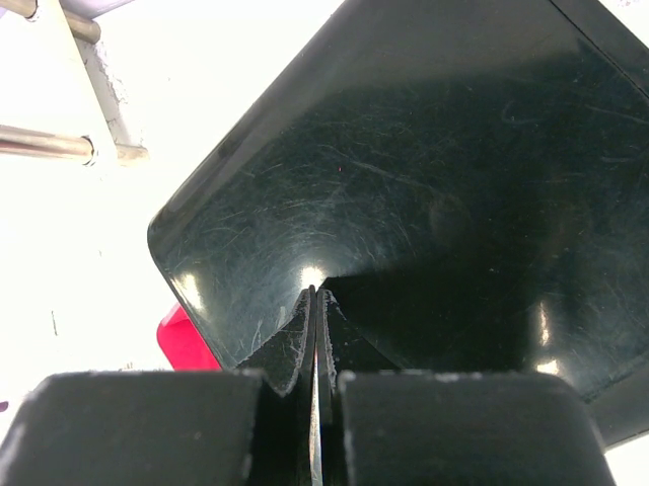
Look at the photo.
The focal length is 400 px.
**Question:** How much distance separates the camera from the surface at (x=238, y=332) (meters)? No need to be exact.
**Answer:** 0.17 m

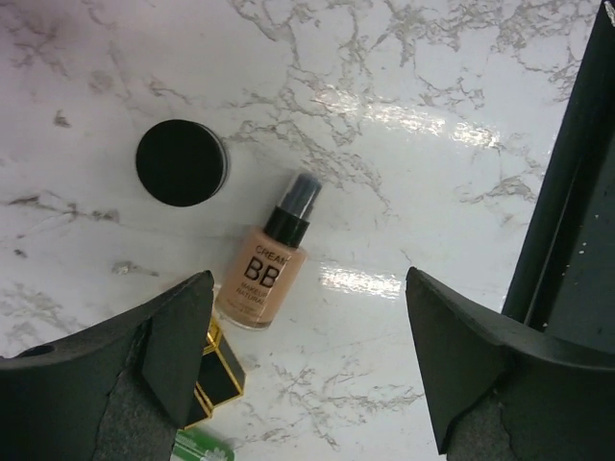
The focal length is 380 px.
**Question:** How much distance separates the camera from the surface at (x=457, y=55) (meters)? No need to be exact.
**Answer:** 0.23 m

